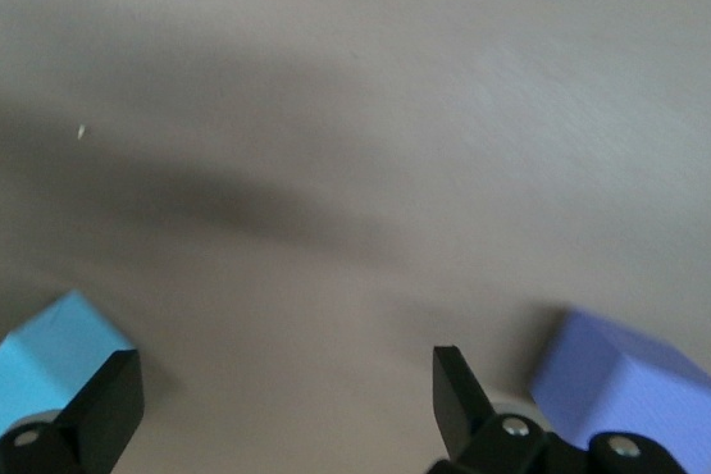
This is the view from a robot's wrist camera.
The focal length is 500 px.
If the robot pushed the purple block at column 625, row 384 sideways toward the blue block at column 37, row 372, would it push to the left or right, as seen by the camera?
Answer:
left
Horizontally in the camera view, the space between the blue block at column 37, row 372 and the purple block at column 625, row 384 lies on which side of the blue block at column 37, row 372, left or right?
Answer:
right
